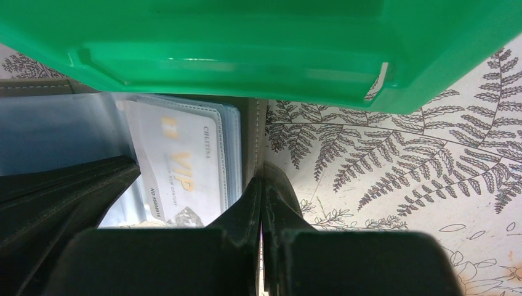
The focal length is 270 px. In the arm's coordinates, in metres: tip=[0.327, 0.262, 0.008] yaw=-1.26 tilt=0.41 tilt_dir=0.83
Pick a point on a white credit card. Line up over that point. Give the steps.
White credit card: at (173, 134)
Where the gripper would land: (264, 178)
Offset right in the picture ~ -0.045 m
Offset up in the picture ~ 0.031 m
Picture right, in the arm's axes = (cos(yaw), sin(yaw)) = (cos(-1.26), sin(-1.26)) = (0.306, -0.952)
Picture up, in the arm's axes = (-sin(yaw), cos(yaw)) = (0.952, 0.306)
Move = offset right * picture right + offset up * picture up = -0.045 * (0.306, -0.952) + 0.031 * (0.952, 0.306) = (0.016, 0.052) m
Goal = tip + move = (0.327, 0.262) + (0.016, 0.052) = (0.343, 0.314) m
Length of the move = sqrt(0.016**2 + 0.052**2) = 0.054 m
Lined up before the move (within 0.02 m)? 0.054 >= 0.02, so no
